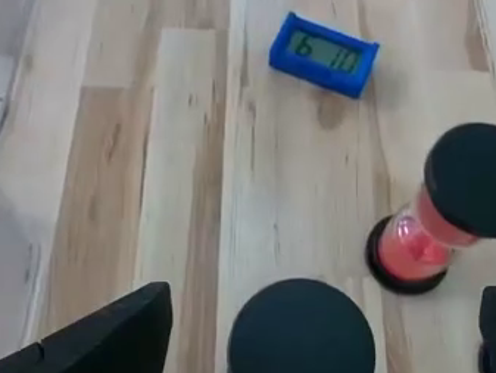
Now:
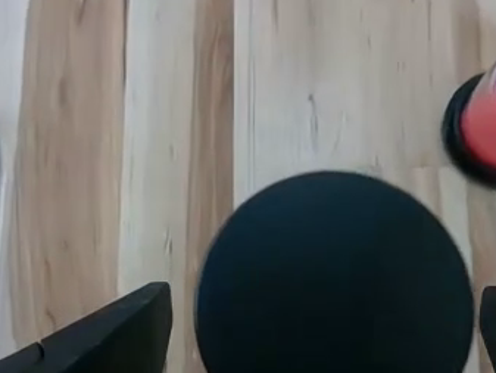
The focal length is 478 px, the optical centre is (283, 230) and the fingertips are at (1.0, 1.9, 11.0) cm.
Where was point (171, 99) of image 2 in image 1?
[174, 221]
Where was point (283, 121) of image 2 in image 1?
[255, 242]
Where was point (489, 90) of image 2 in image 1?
[394, 229]
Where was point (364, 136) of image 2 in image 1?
[312, 254]
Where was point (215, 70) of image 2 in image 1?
[207, 205]
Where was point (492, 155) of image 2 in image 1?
[397, 271]
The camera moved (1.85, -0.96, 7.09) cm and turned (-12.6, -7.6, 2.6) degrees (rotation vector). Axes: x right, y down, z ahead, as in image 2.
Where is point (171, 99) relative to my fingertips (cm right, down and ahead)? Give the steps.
Same point in image 1: (174, 221)
Lens distortion: small
With the camera's turn undone = (174, 221) rotated by (12.6, 7.6, -2.6) degrees = (235, 119)
Shift in x = 235 - 171 = 64 px
Pixels from centre = 235 - 283 = -48 px
Depth = (focal length × move right - pixels from centre × move ahead) / shift = (478 × 1.85 - (-48) × 7.09) / 64 = (884.3 - (-340.32)) / 64 = 1224.62 / 64 = 19.1 cm
Right of the camera = (x - centre x) × depth / focal length = (171 - 283) × 19.1 / 478 = -4.5 cm
Down from the camera = (y - centre y) × depth / focal length = (99 - 230) × 19.1 / 478 = -5.2 cm
From the fingertips = (right, down, depth) - fingertips = (-4.5, -5.2, 19.1) - (1.0, 1.9, 11.0) = (-5.5, -7.1, 8.1) cm
Between the fingers? no
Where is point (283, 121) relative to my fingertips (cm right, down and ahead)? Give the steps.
Same point in image 1: (255, 242)
Lens distortion: small
With the camera's turn undone = (255, 242) rotated by (12.6, 7.6, -2.6) degrees = (317, 135)
Shift in x = 317 - 283 = 34 px
Pixels from centre = 317 - 283 = 34 px
Depth = (focal length × move right - pixels from centre × move ahead) / shift = (478 × 1.85 - 34 × 7.09) / 34 = (884.3 - 241.06) / 34 = 643.24 / 34 = 18.9 cm
Right of the camera = (x - centre x) × depth / focal length = (283 - 283) × 18.9 / 478 = 0.0 cm
Down from the camera = (y - centre y) × depth / focal length = (121 - 230) × 18.9 / 478 = -4.3 cm
From the fingertips = (right, down, depth) - fingertips = (0.0, -4.3, 18.9) - (1.0, 1.9, 11.0) = (-1.0, -6.2, 7.9) cm
Between the fingers? no
